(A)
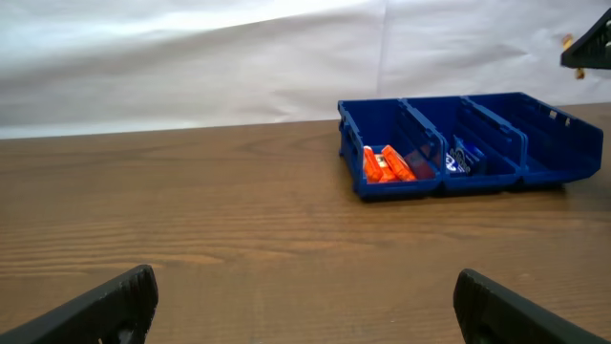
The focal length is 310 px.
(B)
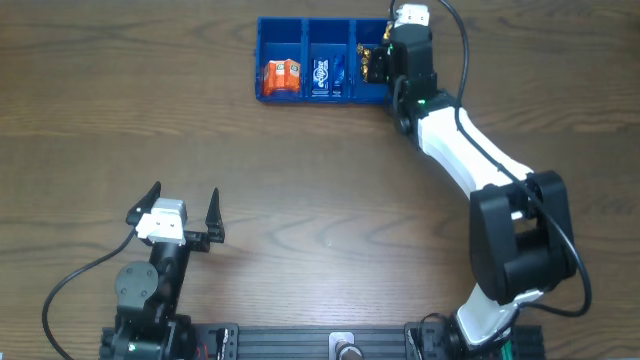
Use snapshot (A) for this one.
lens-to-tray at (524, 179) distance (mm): 375
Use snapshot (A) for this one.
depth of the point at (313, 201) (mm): 400
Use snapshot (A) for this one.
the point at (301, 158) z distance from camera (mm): 497
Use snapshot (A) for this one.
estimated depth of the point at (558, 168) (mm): 415
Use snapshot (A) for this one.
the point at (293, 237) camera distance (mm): 346
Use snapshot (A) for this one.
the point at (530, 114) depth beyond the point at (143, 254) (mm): 131
